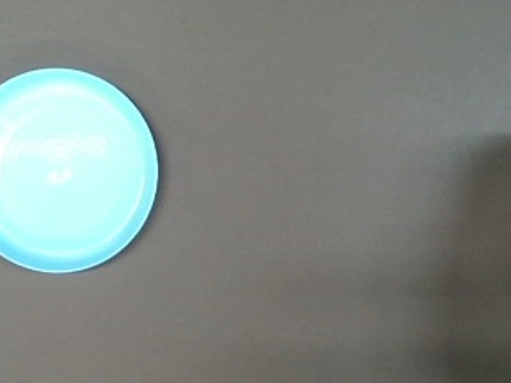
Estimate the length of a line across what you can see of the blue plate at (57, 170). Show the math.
Real span ≈ 18.6 cm
Opposite edges: (57, 69), (57, 272)
Span in pixels = 272 − 69 = 203 px
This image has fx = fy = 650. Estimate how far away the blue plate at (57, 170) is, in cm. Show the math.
Distance = focal length × real span / span in pixels = 650 × 18.6 / 203 = 59.6 cm
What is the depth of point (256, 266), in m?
0.616
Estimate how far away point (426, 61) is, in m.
0.593
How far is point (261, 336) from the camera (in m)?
0.622
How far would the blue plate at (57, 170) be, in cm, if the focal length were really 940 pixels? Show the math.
Distance = focal length × real span / span in pixels = 940 × 18.6 / 203 = 86.1 cm
